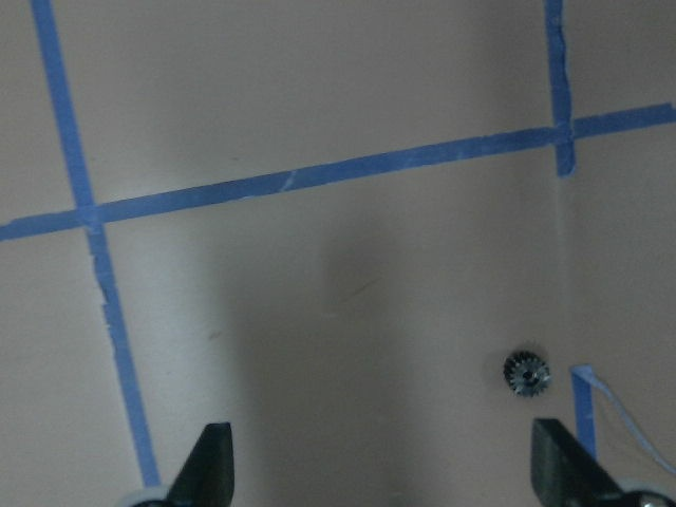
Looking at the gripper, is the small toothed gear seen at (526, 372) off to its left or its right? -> right
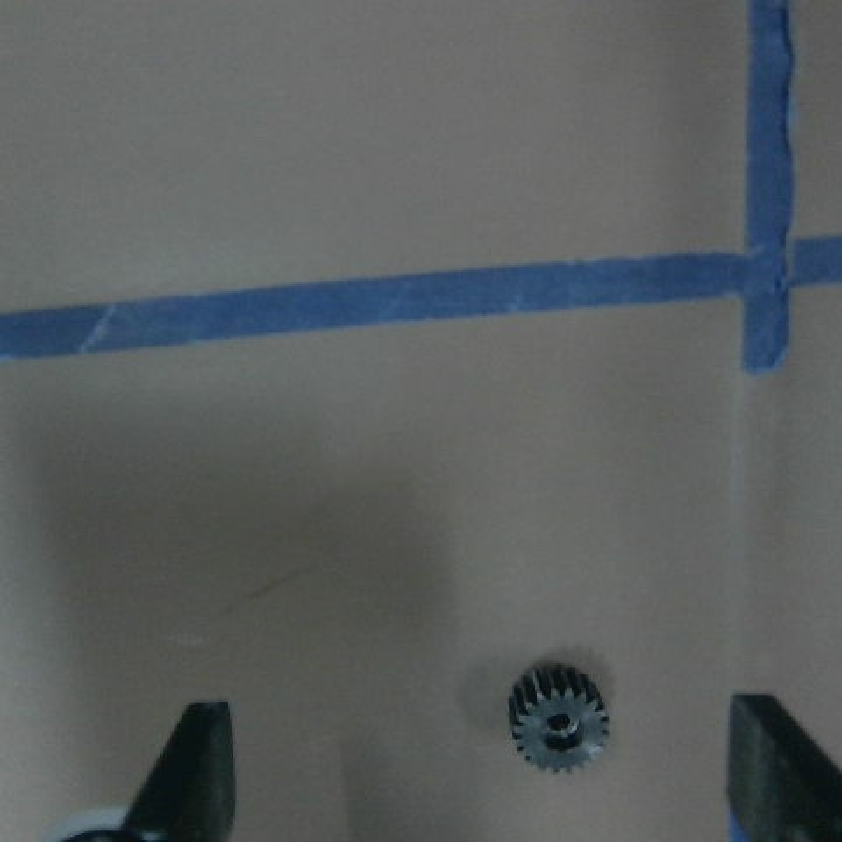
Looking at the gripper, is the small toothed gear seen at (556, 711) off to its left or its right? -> right
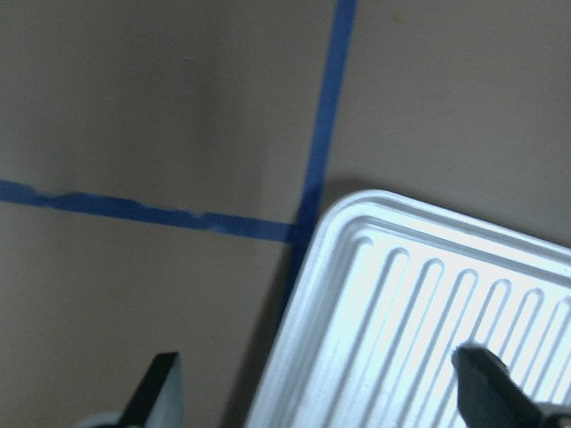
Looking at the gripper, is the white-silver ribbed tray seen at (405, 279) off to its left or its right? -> right
